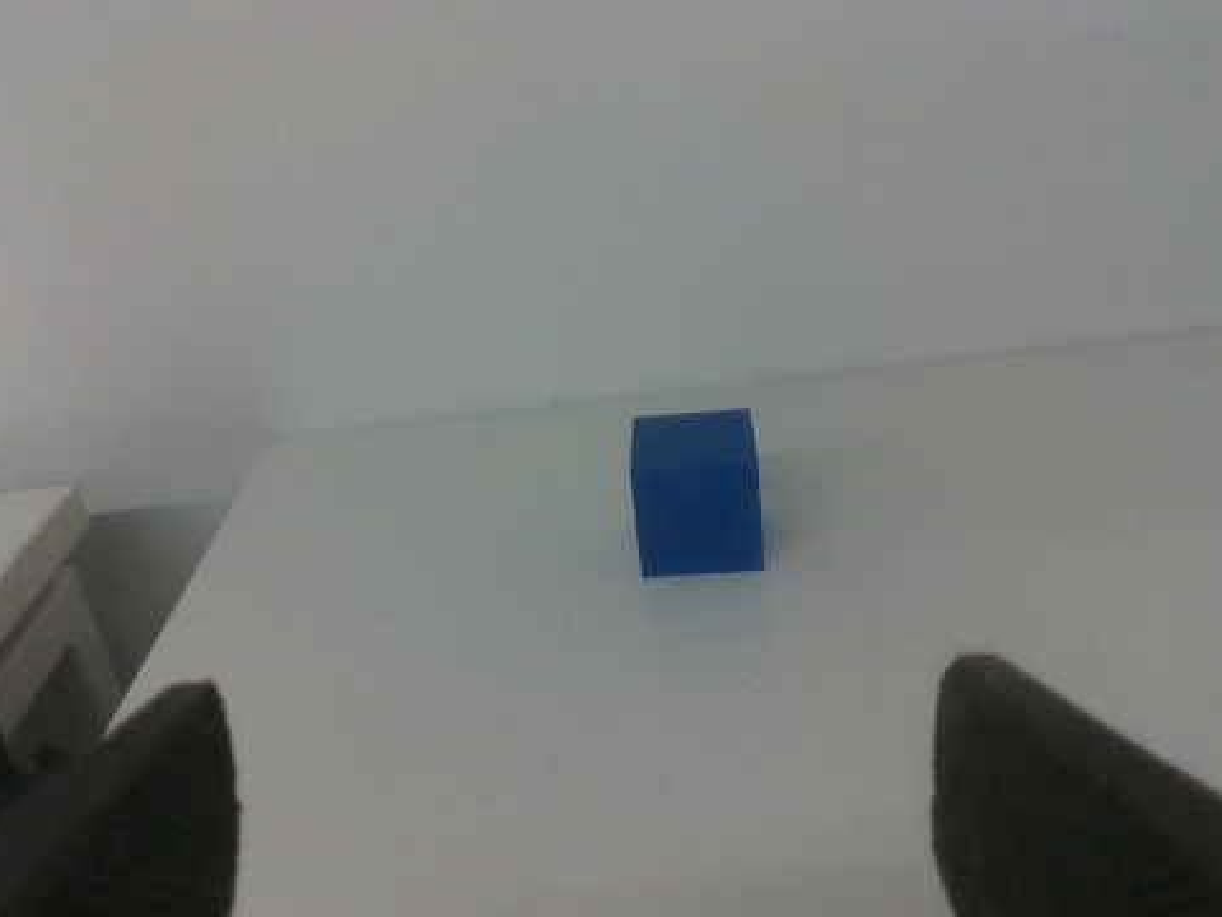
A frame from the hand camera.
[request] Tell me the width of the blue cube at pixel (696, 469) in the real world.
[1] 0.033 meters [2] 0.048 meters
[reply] 2
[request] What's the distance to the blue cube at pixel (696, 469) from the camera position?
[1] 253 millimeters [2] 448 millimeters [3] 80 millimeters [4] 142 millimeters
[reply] 2
